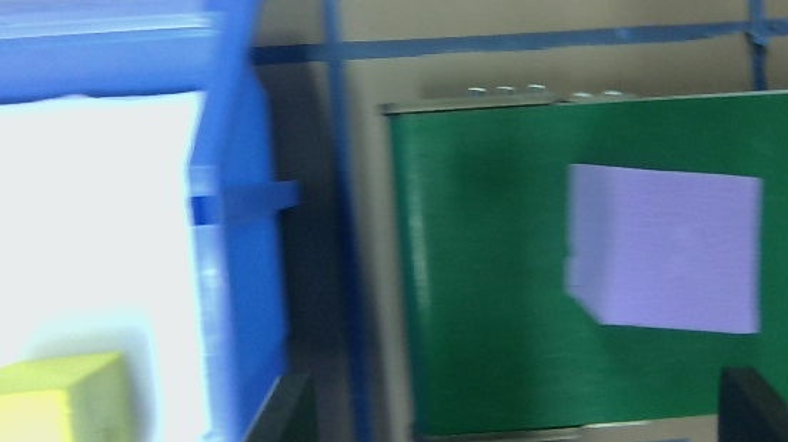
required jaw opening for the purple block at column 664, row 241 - 8.7 cm
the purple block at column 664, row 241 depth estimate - 30.0 cm
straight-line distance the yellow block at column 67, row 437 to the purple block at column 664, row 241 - 27.7 cm
